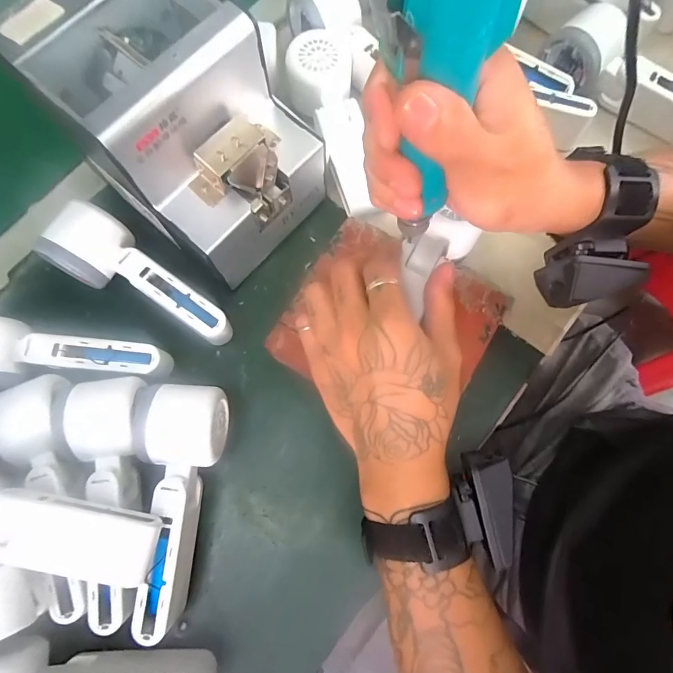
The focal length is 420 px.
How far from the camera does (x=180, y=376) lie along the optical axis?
0.35 m

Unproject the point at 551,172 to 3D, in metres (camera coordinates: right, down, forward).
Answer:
(0.111, -0.085, 0.221)

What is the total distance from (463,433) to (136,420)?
0.809ft

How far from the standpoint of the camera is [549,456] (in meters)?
0.46

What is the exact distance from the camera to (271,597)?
310 millimetres

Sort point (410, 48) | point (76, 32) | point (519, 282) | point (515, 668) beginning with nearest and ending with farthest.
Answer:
point (410, 48) < point (515, 668) < point (76, 32) < point (519, 282)

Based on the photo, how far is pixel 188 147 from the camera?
29.8 cm

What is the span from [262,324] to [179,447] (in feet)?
0.39

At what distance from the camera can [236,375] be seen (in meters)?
0.35

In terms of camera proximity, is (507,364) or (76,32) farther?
(507,364)

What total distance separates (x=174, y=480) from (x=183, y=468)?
0.41 inches

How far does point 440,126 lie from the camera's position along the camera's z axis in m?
0.17

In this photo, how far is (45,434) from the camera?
0.29 meters

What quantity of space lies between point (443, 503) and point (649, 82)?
15.31 inches

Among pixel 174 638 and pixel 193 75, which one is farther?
pixel 174 638

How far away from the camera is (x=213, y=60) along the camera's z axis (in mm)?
263

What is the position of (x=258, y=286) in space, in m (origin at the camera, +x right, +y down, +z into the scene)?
(-0.068, -0.044, 0.371)

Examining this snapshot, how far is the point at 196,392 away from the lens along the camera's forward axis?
0.32 meters

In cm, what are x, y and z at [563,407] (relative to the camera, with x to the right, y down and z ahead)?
(25.7, 8.0, 48.1)

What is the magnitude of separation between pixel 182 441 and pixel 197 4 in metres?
0.30

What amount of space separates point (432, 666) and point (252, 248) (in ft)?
1.04

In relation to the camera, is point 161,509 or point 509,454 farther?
point 509,454

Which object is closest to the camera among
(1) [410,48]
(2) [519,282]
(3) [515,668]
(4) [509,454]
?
(1) [410,48]
